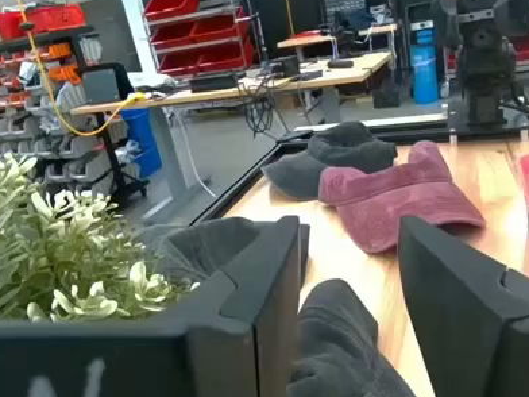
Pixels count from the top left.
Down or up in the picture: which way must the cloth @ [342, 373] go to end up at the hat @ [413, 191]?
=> up
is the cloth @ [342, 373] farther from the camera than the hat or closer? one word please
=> closer
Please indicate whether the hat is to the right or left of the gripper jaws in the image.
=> right
